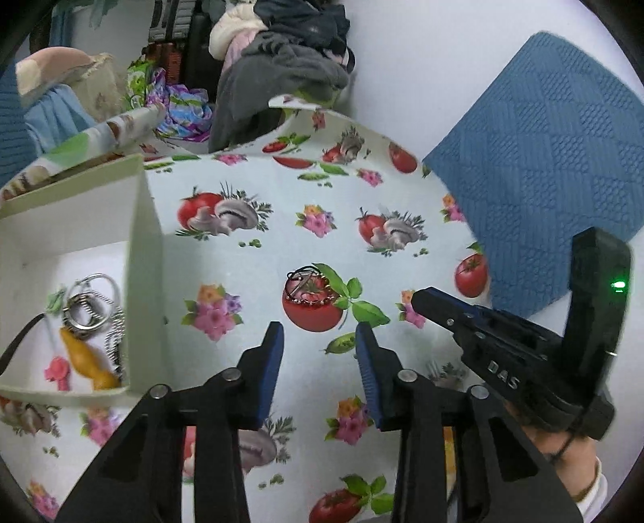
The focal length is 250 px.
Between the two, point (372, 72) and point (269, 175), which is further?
point (372, 72)

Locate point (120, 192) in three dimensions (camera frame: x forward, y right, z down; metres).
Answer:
(0.161, -0.177, -0.065)

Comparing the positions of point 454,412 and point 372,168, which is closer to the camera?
point 454,412

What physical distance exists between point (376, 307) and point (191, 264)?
0.213 metres

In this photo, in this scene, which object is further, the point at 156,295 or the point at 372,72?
the point at 372,72

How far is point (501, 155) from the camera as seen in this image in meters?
0.284

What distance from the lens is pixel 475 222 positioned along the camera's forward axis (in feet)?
1.130

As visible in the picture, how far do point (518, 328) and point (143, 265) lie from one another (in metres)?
0.274

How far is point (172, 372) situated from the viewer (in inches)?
6.61

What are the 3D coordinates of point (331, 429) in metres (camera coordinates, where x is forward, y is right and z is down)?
(0.200, 0.012, 0.156)

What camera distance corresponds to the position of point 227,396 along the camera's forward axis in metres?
0.067

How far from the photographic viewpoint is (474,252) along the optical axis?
1.003ft

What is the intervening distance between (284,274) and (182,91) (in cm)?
135.7

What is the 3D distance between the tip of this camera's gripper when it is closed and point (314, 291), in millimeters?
138

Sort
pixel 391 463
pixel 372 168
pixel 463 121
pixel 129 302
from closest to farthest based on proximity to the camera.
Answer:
pixel 129 302
pixel 391 463
pixel 463 121
pixel 372 168

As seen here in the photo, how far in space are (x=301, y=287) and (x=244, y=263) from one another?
6.6 centimetres

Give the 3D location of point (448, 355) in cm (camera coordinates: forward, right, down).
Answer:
(26.7, 16.3, 11.4)

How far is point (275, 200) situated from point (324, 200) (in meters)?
0.074

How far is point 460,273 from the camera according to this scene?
0.307 m

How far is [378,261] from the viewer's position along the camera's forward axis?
0.330 meters

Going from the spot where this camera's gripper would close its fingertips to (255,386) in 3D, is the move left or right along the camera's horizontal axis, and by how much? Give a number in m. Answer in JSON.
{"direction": "left", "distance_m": 0.021}

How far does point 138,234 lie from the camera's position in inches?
5.16

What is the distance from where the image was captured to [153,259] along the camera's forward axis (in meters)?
0.176

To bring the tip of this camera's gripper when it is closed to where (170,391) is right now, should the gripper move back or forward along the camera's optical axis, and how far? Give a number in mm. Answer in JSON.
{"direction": "back", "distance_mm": 64}

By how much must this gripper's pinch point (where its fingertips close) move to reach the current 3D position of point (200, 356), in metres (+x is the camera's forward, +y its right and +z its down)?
(0.058, -0.104, 0.044)

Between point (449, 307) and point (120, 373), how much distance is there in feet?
0.876

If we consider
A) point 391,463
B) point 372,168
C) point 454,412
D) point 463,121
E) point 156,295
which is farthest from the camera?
point 372,168
